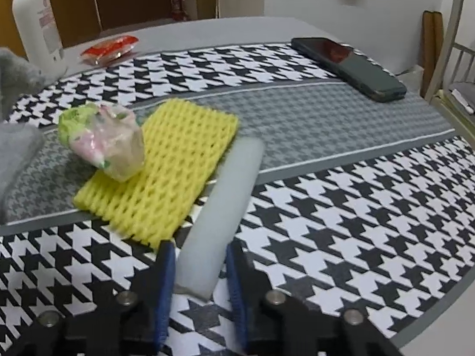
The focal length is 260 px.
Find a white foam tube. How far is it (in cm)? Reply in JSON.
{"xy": [203, 253], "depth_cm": 12.4}
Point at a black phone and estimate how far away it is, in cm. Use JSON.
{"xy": [340, 59], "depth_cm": 27.0}
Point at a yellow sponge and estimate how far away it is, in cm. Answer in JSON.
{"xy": [186, 136], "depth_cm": 17.5}
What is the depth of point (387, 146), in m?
0.18
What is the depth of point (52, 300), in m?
0.12
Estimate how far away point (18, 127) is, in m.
0.06
